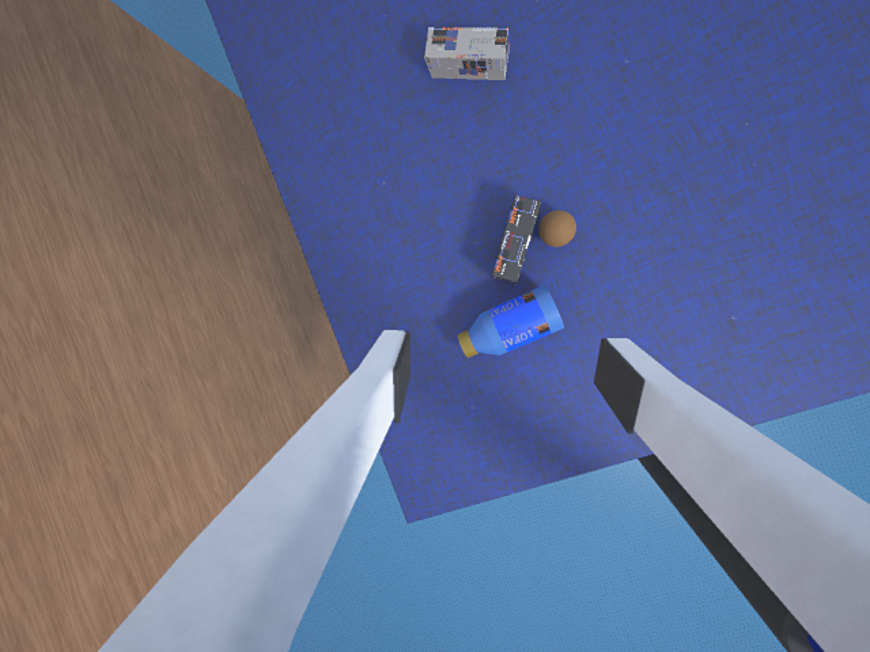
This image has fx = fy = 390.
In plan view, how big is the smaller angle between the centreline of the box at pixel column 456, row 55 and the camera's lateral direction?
8°
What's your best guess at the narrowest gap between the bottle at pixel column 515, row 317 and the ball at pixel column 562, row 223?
0.044 m
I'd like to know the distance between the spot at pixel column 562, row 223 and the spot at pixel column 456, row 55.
0.219 m
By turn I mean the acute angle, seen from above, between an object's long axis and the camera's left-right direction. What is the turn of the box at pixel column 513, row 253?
74°
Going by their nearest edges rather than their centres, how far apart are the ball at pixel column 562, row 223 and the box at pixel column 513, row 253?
0.005 m
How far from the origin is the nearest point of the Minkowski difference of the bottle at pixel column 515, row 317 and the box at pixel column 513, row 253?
0.014 m
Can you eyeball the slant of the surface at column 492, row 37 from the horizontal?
0°
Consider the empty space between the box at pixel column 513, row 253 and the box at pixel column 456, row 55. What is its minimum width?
0.146 m
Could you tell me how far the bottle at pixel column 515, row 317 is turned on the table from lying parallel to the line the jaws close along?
27°
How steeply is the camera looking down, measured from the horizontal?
78°
